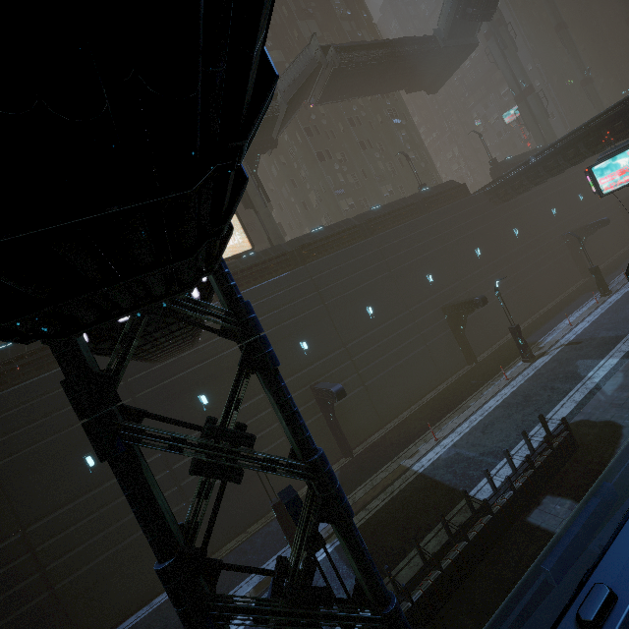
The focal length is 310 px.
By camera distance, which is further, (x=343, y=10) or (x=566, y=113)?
(x=566, y=113)

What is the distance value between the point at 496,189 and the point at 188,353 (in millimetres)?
27766

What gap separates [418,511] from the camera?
12.5 meters

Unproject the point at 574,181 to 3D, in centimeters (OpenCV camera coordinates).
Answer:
(2774, -1421, 3356)

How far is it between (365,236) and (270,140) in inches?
443

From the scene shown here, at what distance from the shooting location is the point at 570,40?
47.0 meters

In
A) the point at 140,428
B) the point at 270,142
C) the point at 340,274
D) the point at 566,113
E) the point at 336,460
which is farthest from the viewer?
the point at 566,113

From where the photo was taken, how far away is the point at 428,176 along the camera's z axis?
3966cm

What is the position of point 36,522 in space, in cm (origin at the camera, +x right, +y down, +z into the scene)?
(-1258, 942, 1425)

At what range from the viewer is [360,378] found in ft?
68.1

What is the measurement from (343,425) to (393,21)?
8644 cm

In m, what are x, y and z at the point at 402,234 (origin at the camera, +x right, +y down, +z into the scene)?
(6.70, -6.10, 23.97)

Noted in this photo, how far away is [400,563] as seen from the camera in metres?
10.7

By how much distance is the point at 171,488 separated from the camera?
16078 millimetres

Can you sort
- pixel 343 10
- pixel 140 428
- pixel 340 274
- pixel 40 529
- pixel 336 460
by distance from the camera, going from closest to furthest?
1. pixel 140 428
2. pixel 40 529
3. pixel 336 460
4. pixel 340 274
5. pixel 343 10

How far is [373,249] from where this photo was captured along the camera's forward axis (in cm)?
2305

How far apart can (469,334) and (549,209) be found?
58.2 ft

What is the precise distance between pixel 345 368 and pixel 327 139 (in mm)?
27251

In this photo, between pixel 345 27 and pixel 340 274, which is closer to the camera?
pixel 340 274

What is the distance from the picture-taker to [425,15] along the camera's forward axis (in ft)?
208

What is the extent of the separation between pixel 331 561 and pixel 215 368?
1281 centimetres

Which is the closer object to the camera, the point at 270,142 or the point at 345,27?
the point at 270,142

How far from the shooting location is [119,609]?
1462cm
